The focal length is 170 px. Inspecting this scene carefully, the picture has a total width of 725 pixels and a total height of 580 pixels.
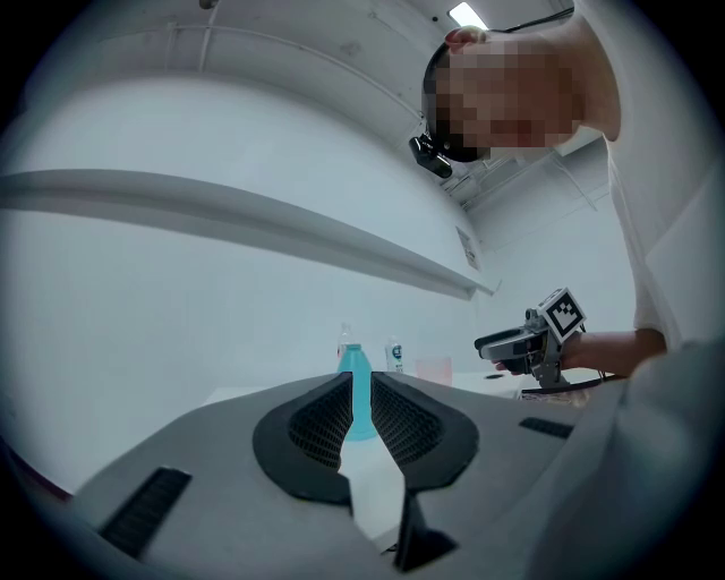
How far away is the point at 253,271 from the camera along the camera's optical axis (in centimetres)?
65.7

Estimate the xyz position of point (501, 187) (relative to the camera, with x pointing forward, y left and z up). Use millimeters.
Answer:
(2243, -2410, 1811)

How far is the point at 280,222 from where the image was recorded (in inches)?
30.21

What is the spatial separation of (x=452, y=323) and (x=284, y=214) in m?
1.52

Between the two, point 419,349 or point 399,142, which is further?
point 399,142

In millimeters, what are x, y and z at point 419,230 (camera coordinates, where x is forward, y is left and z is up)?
(1285, -449, 481)

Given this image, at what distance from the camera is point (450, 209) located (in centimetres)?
212.6

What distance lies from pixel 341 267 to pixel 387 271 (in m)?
0.35

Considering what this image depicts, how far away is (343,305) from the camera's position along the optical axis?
86.5 centimetres

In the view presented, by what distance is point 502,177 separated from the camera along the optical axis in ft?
6.86

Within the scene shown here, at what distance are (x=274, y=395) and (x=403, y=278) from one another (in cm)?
119.6

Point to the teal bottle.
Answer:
(358, 391)

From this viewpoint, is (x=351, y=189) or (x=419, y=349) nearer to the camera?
(x=351, y=189)

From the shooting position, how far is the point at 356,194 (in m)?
0.97

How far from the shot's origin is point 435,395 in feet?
0.24

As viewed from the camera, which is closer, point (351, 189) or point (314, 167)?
point (314, 167)

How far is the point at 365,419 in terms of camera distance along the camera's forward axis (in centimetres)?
20.9

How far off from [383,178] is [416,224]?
482 millimetres
